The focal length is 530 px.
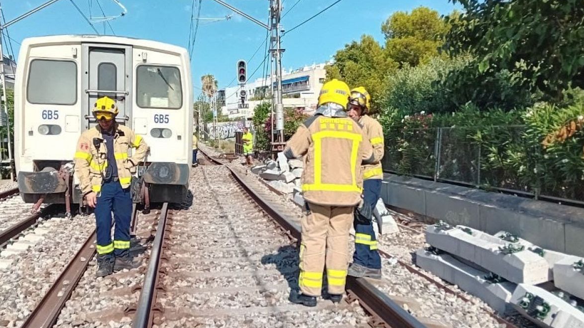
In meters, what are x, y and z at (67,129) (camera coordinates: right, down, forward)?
(-4.01, -0.62, 9.22)

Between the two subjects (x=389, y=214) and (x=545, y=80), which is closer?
(x=545, y=80)

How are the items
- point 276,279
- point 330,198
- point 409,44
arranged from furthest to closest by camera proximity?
point 409,44, point 276,279, point 330,198

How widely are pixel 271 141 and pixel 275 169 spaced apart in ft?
25.3

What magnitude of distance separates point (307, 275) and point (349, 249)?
102 inches

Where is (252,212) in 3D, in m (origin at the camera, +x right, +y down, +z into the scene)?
(-0.77, 0.95, 10.20)

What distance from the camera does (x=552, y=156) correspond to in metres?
6.96

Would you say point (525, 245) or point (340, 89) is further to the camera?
point (525, 245)

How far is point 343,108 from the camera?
15.5 ft

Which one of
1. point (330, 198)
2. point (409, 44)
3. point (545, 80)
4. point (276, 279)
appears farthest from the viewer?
point (409, 44)

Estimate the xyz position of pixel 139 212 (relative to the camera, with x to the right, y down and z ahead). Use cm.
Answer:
(-307, 99, 1044)

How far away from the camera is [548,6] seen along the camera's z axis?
7171 millimetres

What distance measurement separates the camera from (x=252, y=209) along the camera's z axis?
10.7m

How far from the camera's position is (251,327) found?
4.19m

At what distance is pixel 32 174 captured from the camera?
28.9ft

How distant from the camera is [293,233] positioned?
7.22m

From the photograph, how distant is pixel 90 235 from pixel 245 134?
62.2 ft

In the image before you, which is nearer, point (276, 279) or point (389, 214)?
point (276, 279)

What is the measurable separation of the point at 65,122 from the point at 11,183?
8746 mm

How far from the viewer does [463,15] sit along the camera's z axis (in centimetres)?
880

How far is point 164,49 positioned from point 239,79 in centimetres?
1480

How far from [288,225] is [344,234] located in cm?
319

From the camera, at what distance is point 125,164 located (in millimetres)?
5837
